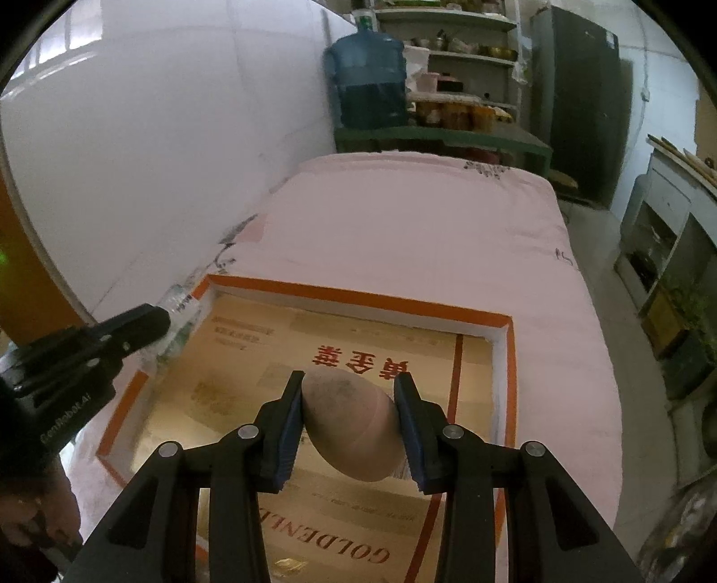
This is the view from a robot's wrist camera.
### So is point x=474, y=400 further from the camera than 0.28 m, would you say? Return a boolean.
False

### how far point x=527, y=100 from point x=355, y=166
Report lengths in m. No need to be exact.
1.89 m

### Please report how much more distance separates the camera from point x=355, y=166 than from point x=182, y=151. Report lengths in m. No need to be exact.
0.20 m

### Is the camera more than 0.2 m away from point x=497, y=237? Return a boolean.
True

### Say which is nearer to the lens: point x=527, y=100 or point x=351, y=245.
Point x=351, y=245

